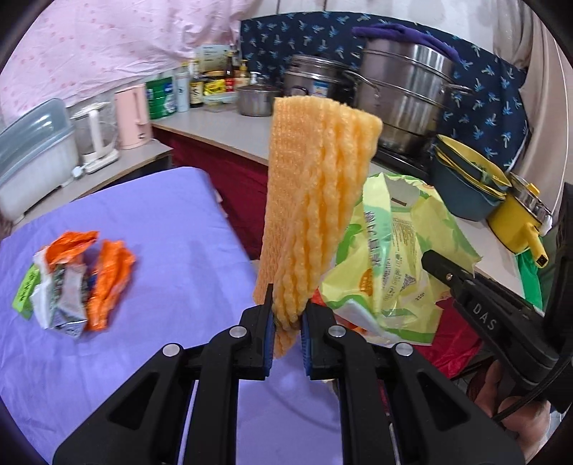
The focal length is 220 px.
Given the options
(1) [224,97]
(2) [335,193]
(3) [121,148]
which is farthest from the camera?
(1) [224,97]

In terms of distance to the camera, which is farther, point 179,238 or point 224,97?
point 224,97

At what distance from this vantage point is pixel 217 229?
354 mm

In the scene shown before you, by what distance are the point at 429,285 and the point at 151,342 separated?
0.291 m

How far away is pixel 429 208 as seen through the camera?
0.172 metres

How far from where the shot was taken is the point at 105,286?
0.692 ft

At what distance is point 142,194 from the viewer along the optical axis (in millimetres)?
395

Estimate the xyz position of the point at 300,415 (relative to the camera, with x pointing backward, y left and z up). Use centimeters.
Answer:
(-17.0, -1.3, -19.0)

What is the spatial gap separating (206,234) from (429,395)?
350mm

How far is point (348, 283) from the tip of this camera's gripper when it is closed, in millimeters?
65

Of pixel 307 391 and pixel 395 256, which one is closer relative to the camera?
pixel 395 256

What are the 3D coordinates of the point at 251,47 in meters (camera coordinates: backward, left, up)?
(-0.881, 0.198, 1.012)

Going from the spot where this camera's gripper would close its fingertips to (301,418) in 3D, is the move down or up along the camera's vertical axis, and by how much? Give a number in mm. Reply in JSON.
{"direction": "down", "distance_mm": 157}

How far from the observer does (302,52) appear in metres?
0.773

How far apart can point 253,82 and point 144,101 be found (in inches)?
23.25

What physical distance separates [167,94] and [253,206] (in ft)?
2.086

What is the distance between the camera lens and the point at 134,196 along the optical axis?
0.386m

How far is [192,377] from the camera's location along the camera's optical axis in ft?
0.203

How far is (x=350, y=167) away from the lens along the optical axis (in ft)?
0.224

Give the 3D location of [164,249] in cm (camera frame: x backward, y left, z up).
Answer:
(-30.4, 19.0, -2.6)

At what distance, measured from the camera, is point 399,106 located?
1.373ft

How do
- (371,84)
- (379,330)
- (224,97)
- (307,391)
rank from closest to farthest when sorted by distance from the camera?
(379,330)
(307,391)
(371,84)
(224,97)

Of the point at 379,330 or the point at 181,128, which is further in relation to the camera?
the point at 181,128

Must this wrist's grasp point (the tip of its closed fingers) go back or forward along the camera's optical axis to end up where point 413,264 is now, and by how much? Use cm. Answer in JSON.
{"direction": "forward", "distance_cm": 2.6}

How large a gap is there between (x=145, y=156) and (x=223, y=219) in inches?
18.89

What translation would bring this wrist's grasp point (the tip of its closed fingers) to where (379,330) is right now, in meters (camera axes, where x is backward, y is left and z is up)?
(-0.011, -0.068, -0.038)

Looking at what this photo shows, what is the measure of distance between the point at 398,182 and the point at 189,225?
0.319 meters
